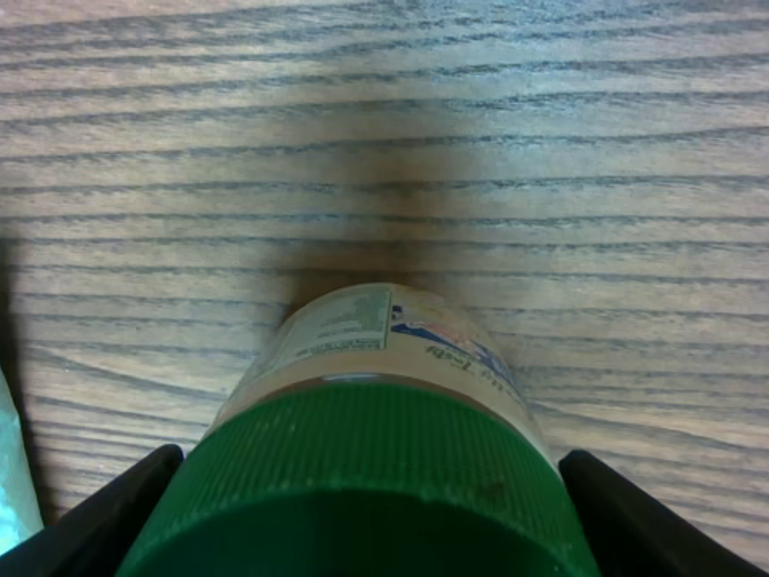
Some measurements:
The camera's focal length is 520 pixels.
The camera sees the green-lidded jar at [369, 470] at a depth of six centimetres.
